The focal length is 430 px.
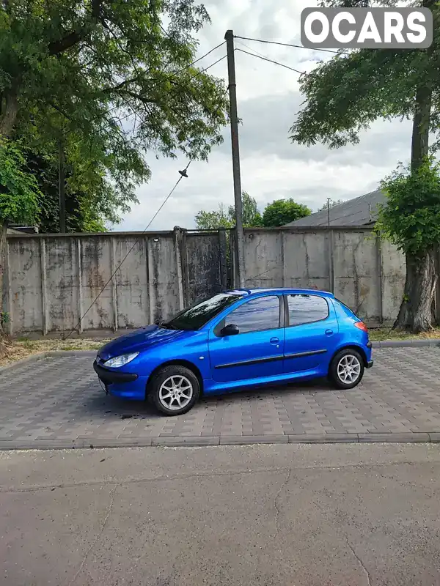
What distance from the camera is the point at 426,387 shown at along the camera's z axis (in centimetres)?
631

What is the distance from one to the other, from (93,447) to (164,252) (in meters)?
7.27

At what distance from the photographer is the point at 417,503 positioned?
3256 millimetres

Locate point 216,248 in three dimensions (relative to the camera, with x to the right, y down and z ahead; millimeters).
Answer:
(-87, -1172, 11320)

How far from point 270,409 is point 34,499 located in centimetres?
298

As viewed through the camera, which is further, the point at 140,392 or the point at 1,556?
the point at 140,392

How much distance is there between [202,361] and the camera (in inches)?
213

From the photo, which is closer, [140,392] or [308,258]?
[140,392]

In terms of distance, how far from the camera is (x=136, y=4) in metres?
9.97

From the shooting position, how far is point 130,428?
489 centimetres

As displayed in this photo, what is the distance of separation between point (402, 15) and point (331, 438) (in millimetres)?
9864

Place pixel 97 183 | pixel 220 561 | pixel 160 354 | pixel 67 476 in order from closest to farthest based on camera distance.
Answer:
pixel 220 561
pixel 67 476
pixel 160 354
pixel 97 183

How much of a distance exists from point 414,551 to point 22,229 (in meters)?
17.3

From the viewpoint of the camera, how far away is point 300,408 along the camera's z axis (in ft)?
18.0

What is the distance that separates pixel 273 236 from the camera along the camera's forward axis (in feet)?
37.4

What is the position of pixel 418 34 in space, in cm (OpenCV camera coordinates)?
(438, -572, 945)

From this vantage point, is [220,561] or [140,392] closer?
[220,561]

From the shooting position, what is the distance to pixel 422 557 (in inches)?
103

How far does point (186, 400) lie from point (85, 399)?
1695mm

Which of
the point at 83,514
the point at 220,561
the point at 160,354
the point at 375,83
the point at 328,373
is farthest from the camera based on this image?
the point at 375,83

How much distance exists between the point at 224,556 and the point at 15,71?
9571 millimetres

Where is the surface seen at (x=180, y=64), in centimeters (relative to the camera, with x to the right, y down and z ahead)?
(-110, -644, 1204)

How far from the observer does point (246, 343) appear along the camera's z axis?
562 cm
